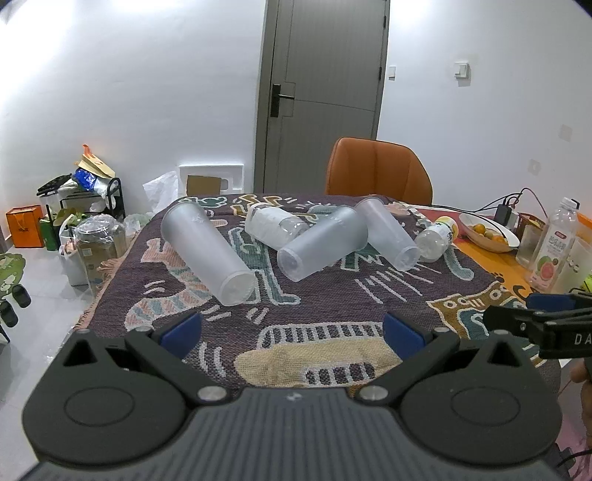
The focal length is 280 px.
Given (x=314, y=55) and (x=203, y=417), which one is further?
(x=314, y=55)

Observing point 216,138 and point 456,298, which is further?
point 216,138

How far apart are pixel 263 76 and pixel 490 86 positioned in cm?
133.0

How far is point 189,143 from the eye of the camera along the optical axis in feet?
5.400

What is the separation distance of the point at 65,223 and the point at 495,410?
1.984 metres

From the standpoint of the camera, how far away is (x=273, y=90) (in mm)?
1585

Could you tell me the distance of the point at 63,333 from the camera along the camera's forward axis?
39.37 inches

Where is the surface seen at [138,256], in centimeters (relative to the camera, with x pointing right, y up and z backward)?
(-26.3, -1.6, -41.7)

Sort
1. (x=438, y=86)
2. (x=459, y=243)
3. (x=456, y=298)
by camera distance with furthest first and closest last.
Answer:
(x=438, y=86) > (x=459, y=243) > (x=456, y=298)

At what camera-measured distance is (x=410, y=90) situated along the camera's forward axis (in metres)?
1.382

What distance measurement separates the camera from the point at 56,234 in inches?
57.07

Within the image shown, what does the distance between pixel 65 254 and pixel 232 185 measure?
118.3 cm

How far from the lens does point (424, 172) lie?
1.002 meters

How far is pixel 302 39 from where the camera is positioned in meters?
1.434

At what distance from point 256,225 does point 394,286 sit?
24.8 cm

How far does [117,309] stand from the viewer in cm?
30.8

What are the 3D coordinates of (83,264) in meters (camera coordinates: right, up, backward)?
(-1.092, -0.087, -1.125)

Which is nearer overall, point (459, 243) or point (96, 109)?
point (459, 243)

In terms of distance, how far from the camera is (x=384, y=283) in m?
0.420

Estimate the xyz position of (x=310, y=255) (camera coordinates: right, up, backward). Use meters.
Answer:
(0.024, -0.011, -0.399)

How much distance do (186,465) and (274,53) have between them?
1.923 m

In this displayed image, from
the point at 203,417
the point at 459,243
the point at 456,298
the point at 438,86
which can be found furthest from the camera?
the point at 438,86

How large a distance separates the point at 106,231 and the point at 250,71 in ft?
4.212
